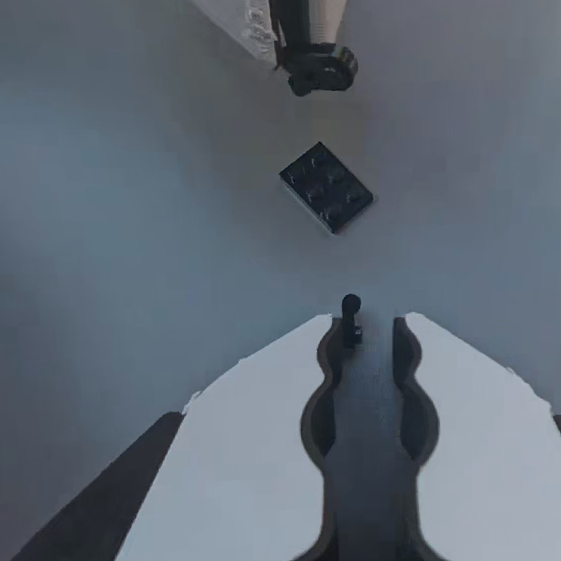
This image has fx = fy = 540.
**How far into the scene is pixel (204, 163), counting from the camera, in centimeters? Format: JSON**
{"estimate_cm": 17.8}

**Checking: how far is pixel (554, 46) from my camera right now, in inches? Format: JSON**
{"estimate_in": 6.6}

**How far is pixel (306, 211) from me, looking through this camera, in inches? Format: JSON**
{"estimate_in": 6.5}

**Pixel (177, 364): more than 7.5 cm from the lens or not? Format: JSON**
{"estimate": true}

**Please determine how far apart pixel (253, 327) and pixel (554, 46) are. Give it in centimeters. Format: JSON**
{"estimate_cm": 12.6}

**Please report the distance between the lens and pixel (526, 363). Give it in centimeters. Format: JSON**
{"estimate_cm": 13.5}

